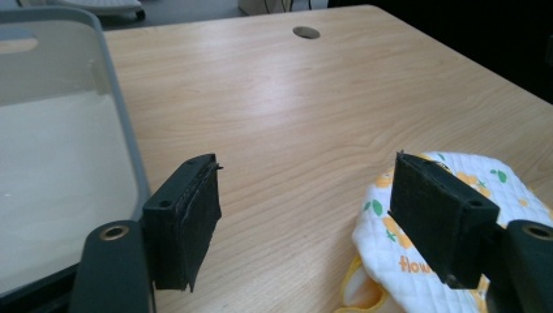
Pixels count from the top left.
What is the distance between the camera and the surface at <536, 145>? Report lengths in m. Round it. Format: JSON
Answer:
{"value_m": 0.36}
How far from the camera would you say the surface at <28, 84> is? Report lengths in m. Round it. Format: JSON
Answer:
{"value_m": 0.28}
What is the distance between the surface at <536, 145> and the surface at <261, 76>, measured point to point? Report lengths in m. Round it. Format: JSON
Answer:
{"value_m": 0.36}
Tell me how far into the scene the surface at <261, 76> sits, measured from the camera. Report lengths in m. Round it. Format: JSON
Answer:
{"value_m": 0.38}
